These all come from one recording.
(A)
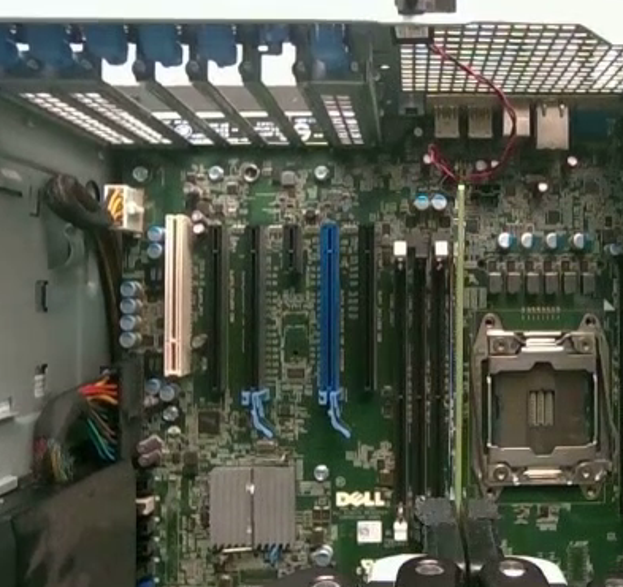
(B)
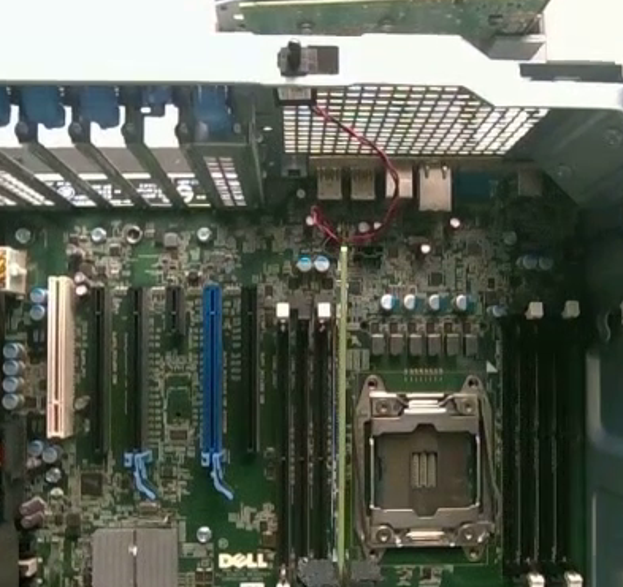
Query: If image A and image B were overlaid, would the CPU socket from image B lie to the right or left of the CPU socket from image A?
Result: Left.
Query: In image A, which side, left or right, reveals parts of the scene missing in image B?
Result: Left.
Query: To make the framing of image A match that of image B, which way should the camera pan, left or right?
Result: Right.
